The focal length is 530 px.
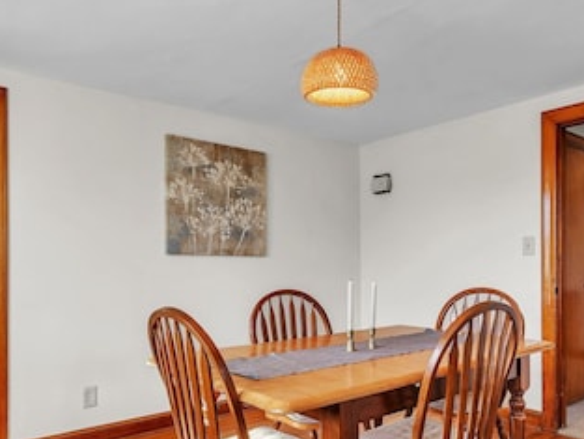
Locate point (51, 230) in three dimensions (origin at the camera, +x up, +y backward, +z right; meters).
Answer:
(-0.08, -3.14, -1.39)

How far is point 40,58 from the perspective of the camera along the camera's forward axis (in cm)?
295

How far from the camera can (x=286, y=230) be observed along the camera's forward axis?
4.26 m

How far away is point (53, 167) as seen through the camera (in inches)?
125

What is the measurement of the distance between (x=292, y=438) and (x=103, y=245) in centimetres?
197

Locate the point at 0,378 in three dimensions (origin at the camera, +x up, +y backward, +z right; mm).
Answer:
(-879, -2881, -1581)

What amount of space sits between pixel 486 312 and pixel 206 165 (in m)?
2.65

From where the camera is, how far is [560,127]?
3.39m

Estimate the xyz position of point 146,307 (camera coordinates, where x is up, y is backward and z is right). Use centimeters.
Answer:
(-59, -346, -95)

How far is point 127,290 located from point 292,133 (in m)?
1.84

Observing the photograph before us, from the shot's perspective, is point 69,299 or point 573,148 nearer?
point 69,299

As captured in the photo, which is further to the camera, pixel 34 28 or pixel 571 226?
pixel 571 226

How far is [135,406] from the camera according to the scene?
3.36m

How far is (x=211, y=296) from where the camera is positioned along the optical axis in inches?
149

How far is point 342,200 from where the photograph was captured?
468 cm

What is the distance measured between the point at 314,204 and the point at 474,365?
116 inches

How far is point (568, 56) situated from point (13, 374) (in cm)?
348

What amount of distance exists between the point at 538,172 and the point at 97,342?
3.03 metres

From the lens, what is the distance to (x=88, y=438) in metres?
3.11

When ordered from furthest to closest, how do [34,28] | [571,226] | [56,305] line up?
[571,226]
[56,305]
[34,28]

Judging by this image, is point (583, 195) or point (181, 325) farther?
point (583, 195)

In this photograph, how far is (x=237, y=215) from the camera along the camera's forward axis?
13.0 ft

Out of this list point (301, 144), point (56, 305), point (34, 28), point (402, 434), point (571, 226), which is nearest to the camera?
point (402, 434)
